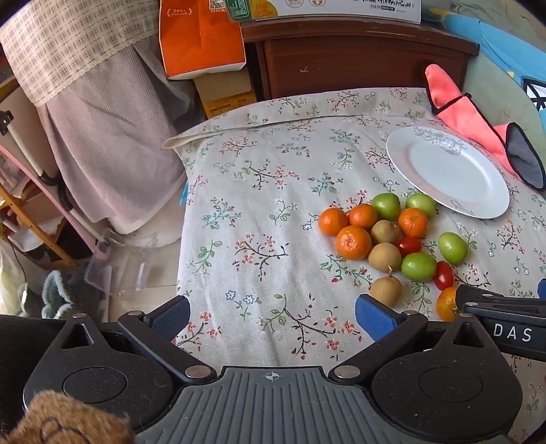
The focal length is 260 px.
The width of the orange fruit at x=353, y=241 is 34 millimetres.
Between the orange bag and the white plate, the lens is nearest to the white plate.
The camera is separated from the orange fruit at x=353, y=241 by 221 millimetres.
